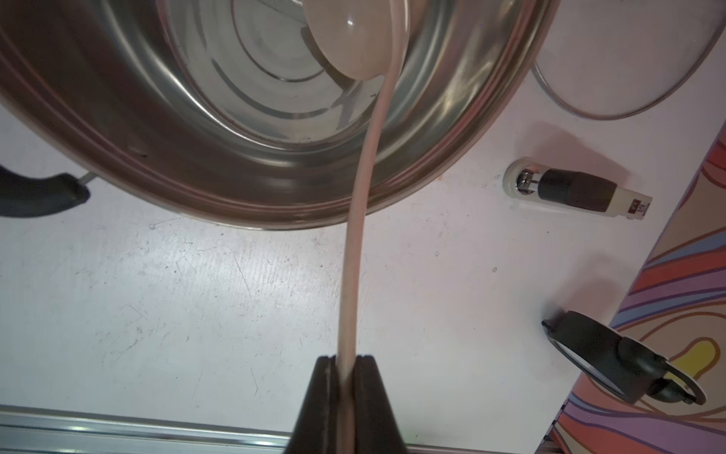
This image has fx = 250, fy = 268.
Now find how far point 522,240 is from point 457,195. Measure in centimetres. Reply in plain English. The direct distance between point 457,195 and point 522,240 works out to 10 cm.
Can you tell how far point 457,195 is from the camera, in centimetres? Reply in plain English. Along the camera's viewing axis, point 457,195 is 27 cm out.
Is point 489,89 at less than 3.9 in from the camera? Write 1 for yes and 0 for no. 0
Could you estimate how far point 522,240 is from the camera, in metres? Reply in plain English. Along the camera's viewing axis, point 522,240 is 0.29 m out.
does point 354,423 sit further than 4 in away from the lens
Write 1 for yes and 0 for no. 0
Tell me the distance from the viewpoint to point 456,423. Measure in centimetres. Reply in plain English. Point 456,423 is at a depth of 36 cm.
